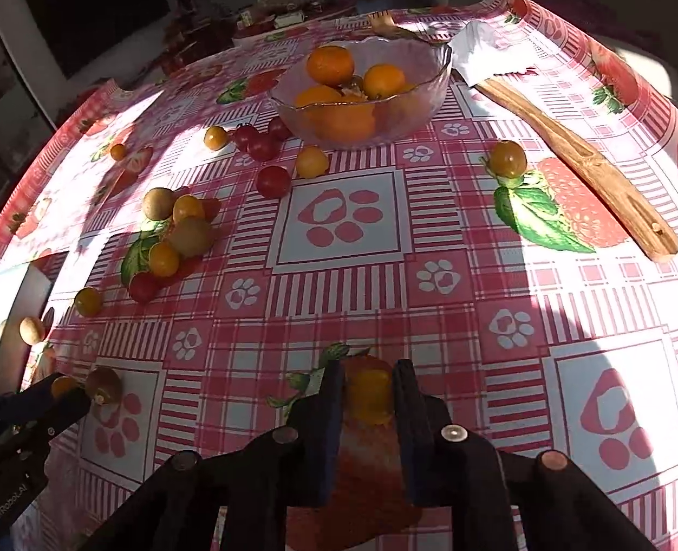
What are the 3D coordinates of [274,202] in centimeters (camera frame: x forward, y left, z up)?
(20.1, 4.0, 4.5)

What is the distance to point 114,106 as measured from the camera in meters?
0.514

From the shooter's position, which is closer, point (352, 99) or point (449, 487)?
point (449, 487)

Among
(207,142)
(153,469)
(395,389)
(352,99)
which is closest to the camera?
(395,389)

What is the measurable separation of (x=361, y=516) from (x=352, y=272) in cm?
10.7

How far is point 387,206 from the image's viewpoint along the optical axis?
6.96 inches

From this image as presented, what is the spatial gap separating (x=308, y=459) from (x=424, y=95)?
0.183m

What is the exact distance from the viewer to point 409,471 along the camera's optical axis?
6.5 centimetres

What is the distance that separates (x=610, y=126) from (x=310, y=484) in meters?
0.285

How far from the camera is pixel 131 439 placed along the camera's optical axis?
0.441 ft

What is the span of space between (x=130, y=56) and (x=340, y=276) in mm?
3361

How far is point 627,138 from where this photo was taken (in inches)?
6.16

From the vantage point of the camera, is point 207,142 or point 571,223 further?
point 207,142

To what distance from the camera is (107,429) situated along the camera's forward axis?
0.461 feet

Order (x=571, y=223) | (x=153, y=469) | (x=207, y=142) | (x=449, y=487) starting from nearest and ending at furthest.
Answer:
(x=449, y=487) → (x=153, y=469) → (x=571, y=223) → (x=207, y=142)

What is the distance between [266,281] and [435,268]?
8.4 cm

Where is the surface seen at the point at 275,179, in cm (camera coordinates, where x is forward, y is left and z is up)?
(19.0, 3.8, 5.7)

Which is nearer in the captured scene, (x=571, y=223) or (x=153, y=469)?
(x=153, y=469)

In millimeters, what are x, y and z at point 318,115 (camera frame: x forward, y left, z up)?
(175, 13, 91)

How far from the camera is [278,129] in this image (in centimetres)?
22.8

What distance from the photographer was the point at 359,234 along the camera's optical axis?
6.70 inches

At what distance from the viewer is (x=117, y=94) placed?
1.739 feet

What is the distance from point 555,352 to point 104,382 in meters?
0.218
